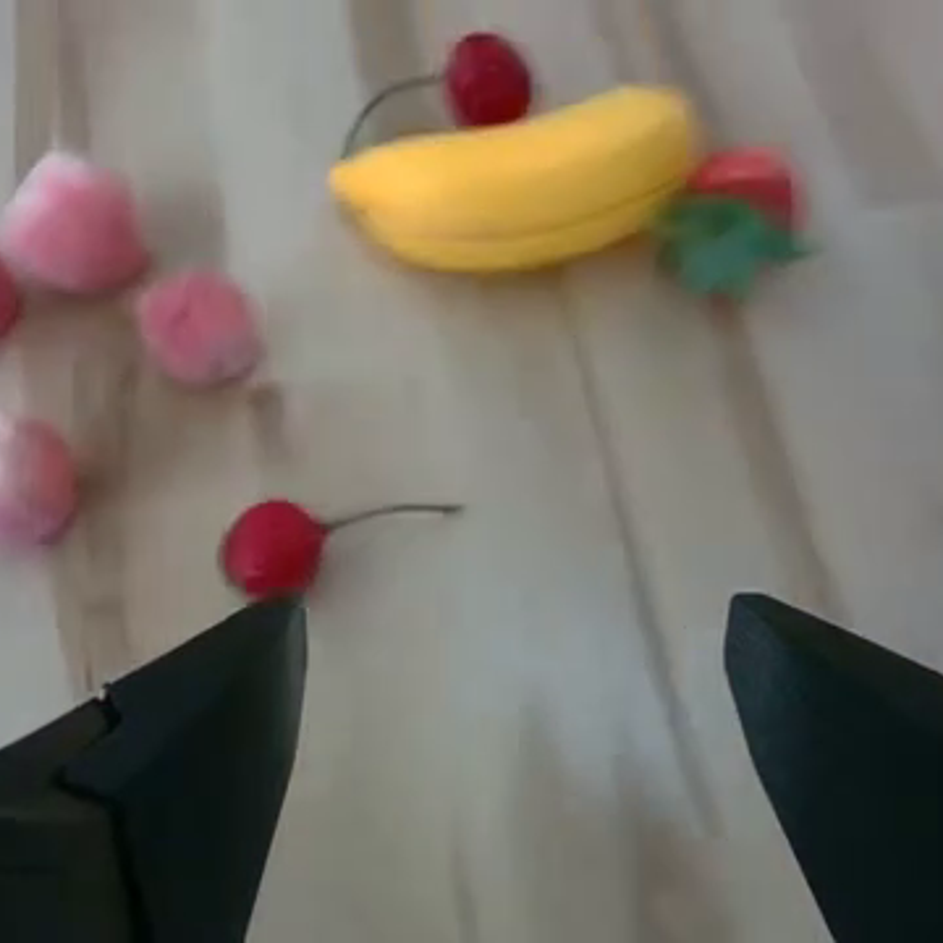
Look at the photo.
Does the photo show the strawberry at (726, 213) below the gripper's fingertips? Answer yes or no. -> No.
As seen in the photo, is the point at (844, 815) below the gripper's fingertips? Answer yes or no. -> Yes.
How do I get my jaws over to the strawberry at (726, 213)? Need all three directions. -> Roughly 2.3 in right, 1.8 in up and 4.7 in forward.
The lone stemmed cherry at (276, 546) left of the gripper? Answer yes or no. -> yes
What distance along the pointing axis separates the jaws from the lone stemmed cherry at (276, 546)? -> About 2.7 in along the axis.
